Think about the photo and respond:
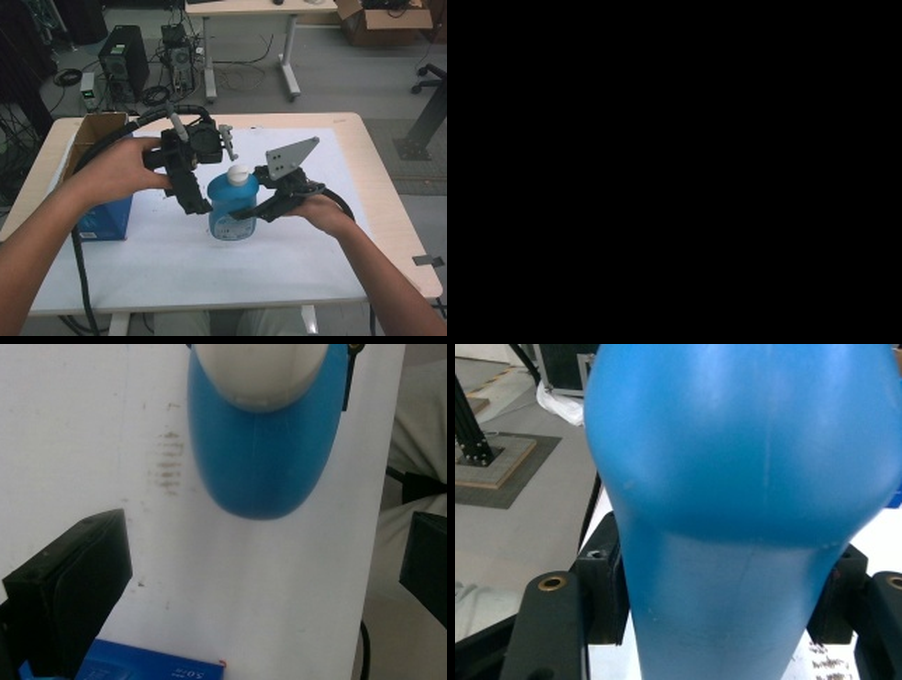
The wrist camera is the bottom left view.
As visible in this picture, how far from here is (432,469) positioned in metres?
0.46

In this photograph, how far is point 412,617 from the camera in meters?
0.92

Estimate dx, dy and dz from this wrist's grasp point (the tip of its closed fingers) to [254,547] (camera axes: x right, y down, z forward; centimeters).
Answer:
(2.2, 3.3, 22.9)

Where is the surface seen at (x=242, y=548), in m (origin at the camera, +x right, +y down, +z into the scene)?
(0.022, 0.042, 0.345)

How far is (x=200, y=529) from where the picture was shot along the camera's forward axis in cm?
35.2

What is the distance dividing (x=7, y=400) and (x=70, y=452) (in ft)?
0.35

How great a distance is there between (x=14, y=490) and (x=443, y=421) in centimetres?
58.0

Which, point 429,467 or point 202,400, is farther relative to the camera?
point 429,467

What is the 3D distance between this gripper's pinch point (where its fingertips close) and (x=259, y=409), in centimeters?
4.8

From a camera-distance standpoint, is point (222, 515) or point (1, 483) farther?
point (1, 483)

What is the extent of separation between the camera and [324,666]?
337 mm

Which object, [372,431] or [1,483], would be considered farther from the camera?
[1,483]

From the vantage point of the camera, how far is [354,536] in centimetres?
32.3

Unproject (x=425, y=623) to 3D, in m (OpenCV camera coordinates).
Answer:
(0.630, 0.347, 0.915)

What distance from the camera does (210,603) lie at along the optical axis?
355mm

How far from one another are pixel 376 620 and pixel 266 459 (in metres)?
1.02

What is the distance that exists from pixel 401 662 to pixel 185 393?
1.05 metres

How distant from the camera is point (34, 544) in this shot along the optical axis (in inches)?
15.44

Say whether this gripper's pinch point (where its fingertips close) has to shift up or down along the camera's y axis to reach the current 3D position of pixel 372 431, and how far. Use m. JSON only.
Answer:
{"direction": "up", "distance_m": 0.092}

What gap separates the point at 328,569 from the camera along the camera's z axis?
1.081 feet

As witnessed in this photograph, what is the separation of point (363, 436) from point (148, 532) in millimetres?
263

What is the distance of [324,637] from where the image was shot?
0.34 metres

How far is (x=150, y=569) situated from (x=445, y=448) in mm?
440

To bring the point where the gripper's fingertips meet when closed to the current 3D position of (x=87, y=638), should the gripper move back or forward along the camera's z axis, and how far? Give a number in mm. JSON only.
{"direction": "back", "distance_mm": 37}

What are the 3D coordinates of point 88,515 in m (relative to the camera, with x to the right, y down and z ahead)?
(-0.164, 0.004, 0.377)

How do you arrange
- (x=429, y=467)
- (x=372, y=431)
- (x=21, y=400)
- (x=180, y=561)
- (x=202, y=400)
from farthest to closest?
(x=429, y=467), (x=21, y=400), (x=180, y=561), (x=372, y=431), (x=202, y=400)

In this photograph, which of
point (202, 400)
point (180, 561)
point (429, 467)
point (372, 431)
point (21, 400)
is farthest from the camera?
point (429, 467)
